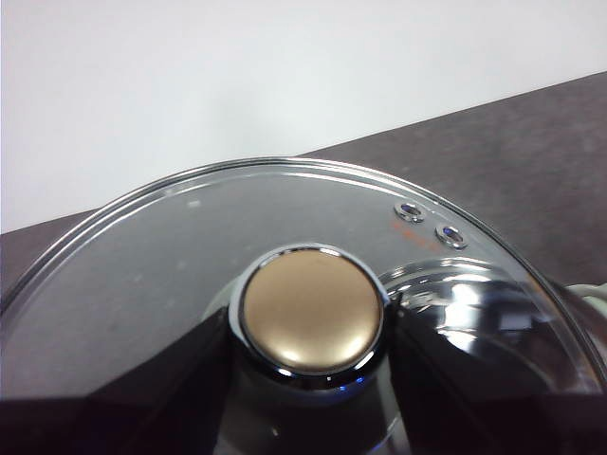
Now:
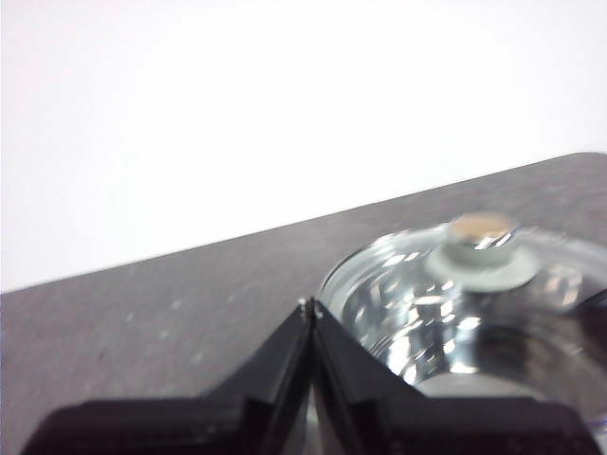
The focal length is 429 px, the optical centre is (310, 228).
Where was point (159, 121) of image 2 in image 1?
[160, 70]
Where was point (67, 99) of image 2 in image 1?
[58, 51]
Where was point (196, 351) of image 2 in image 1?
hidden
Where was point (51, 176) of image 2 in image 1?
[53, 133]
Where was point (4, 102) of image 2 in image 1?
out of view
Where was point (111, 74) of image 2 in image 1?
[102, 21]
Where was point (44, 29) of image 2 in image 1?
out of view
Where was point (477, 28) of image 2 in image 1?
out of view
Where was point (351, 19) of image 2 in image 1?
out of view
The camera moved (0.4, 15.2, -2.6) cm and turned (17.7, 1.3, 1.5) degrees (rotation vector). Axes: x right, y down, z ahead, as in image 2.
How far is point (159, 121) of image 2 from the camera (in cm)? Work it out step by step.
In image 1: (160, 70)
Lens distortion: small
Corrected for the turn = (160, 70) rotated by (-17.7, -1.3, -1.5) degrees = (156, 212)
Disparity in y = 212 - 121 = 91 px
Pixels from centre = 212 - 228 = -16 px
Depth = (focal length · move down - pixels from centre · move ahead) / disparity = (429 · 15.2 - (-16) · (-2.6)) / 91 = (6520.8 - 41.6) / 91 = 6479.2 / 91 = 71.2 cm
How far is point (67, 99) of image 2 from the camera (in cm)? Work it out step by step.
In image 1: (58, 51)
Lens distortion: small
Corrected for the turn = (58, 51) rotated by (-17.7, -1.3, -1.5) degrees = (61, 197)
Disparity in y = 197 - 99 = 98 px
Pixels from centre = 197 - 228 = -31 px
Depth = (focal length · move down - pixels from centre · move ahead) / disparity = (429 · 15.2 - (-31) · (-2.6)) / 98 = (6520.8 - 80.6) / 98 = 6440.2 / 98 = 65.7 cm
